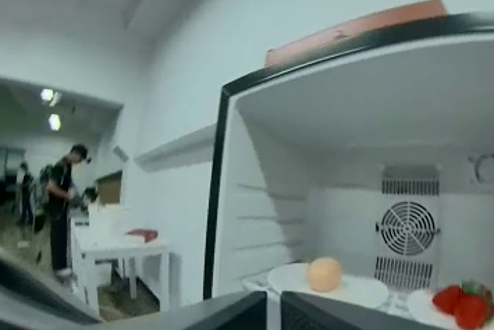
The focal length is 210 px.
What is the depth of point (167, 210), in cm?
163.6
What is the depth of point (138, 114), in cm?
220.8
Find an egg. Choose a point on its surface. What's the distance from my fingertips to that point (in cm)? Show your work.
Where the fingertips would meet: pixel (261, 290), depth ≈ 10.7 cm
Egg: pixel (324, 276), depth ≈ 23.7 cm
Forward = object depth − fingertip depth = 23.7 − 10.7 = 13.0 cm
Right of the fingertips ≈ 6.8 cm
Down from the fingertips ≈ 4.8 cm
Straight-line distance = √(forward² + right² + down²) = √(13.0² + 6.8² + 4.8²) = 15.4 cm
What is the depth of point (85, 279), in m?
0.897
